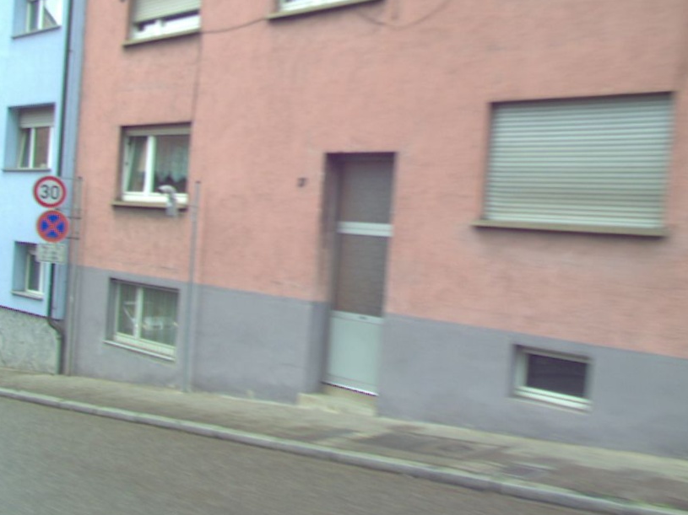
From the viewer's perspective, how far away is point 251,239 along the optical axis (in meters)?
12.3

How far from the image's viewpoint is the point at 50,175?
15.5 metres

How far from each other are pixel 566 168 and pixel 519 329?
175cm

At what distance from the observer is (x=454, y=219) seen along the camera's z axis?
9.80 meters

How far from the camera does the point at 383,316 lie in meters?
12.3

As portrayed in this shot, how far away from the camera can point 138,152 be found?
15.3 meters

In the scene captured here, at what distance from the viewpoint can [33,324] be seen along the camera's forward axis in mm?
16697

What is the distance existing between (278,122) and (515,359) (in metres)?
4.98

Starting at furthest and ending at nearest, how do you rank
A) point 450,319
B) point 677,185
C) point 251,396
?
point 251,396
point 450,319
point 677,185

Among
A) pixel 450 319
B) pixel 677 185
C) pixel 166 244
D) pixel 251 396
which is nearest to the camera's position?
pixel 677 185

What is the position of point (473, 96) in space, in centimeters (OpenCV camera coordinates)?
(149, -181, 974)

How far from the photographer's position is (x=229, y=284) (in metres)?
12.6

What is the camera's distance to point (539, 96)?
29.9 ft

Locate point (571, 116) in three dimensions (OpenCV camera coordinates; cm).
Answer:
(242, -145, 895)

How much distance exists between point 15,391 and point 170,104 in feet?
16.8

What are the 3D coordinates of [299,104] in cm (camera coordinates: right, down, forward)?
(-61, -207, 1180)

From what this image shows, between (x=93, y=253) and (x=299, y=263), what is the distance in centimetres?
555

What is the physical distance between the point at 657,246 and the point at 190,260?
7.63 meters

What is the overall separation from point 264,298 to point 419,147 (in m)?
3.34

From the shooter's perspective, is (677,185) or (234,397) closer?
(677,185)

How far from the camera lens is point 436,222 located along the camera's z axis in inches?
393

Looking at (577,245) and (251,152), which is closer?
(577,245)

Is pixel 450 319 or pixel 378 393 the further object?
pixel 378 393
